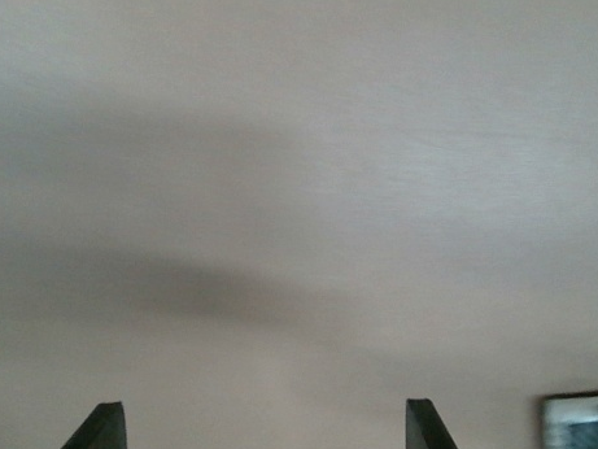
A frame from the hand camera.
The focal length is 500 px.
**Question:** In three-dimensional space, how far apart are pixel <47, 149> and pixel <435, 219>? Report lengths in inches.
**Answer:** Approx. 7.7 inches.

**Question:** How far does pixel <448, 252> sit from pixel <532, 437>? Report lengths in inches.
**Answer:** Approx. 4.6 inches.

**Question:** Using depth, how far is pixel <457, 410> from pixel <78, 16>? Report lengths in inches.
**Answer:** Approx. 10.9 inches.

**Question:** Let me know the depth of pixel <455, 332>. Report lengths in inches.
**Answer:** Approx. 10.4 inches.

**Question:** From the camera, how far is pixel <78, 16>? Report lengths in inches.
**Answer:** Approx. 9.3 inches.

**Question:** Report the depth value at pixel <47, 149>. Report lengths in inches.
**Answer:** Approx. 9.6 inches.

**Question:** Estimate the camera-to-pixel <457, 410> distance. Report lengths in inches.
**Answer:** Approx. 10.6 inches.

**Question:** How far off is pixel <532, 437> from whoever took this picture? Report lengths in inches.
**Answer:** Approx. 10.7 inches.

